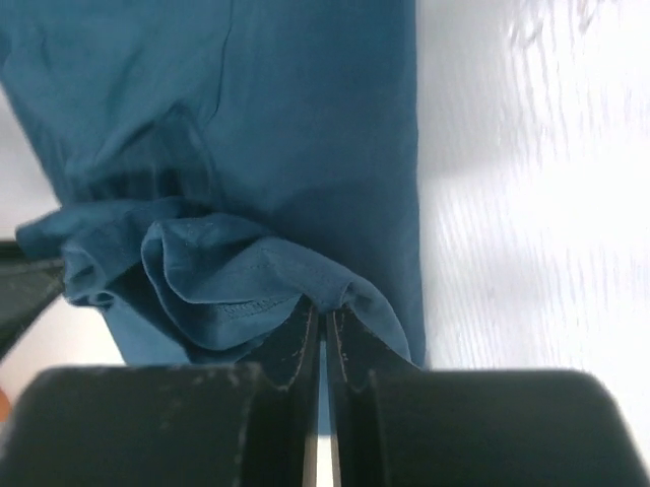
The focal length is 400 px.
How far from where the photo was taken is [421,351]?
21.6cm

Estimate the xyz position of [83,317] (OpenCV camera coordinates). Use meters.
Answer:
(-0.197, 0.055, 0.320)

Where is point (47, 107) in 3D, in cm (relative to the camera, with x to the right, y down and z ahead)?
(-15.5, -7.9, 21.7)

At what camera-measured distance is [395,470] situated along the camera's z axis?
0.093 ft

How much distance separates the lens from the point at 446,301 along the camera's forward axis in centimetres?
20.5

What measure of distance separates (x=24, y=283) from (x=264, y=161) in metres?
0.124

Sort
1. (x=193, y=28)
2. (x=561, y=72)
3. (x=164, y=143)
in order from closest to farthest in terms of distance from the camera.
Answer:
(x=561, y=72) < (x=193, y=28) < (x=164, y=143)

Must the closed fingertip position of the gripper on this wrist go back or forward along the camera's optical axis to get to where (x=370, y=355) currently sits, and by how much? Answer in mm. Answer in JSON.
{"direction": "back", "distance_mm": 66}

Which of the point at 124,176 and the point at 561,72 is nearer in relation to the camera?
the point at 561,72

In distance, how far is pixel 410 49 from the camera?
14.6 cm

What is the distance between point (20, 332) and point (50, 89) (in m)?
0.129

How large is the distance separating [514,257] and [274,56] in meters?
0.137

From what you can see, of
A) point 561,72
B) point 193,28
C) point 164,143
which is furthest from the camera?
point 164,143

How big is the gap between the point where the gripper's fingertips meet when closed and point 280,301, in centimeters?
1.8

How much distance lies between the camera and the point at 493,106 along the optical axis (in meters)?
0.154

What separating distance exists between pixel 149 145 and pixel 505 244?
182 mm

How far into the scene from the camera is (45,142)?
23.0cm

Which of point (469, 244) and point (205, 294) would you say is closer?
point (205, 294)

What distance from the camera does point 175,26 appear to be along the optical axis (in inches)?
6.82

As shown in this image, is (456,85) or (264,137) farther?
(264,137)

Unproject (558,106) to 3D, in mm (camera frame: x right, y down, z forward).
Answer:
(87, -54, 147)

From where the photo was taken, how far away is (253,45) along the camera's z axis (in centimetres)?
16.3

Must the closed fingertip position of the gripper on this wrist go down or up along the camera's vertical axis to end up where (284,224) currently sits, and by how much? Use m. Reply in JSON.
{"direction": "up", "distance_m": 0.029}

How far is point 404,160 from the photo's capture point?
0.168 metres

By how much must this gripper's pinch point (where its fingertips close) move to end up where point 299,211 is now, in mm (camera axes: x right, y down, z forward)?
(-11, -35, 38)

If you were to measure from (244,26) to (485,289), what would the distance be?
161 millimetres

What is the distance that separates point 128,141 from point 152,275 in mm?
86
